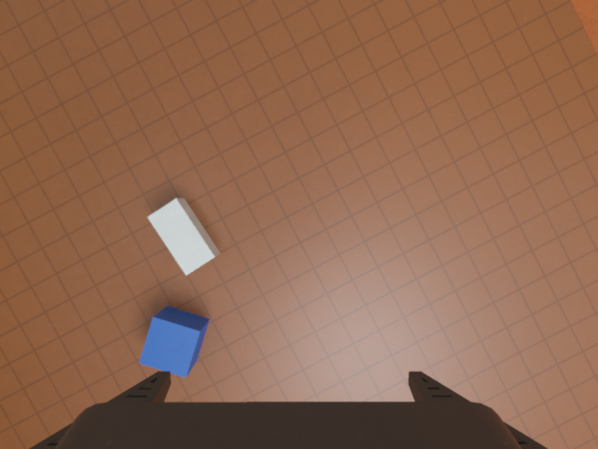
Based on this photo, what's the distance between the spot at pixel <520, 178> and the cube @ <174, 341>? Use metres.

About 0.386 metres

I'd like the distance from the camera to the spot at pixel <86, 273>. Use metres.

About 0.473 metres

Could you estimate how far the cube @ <174, 341> is from the camera? Use metres.

About 0.429 metres

Let me check the distance from the box @ <183, 235> to the spot at pixel <282, 20>. Use metres.

About 0.241 metres

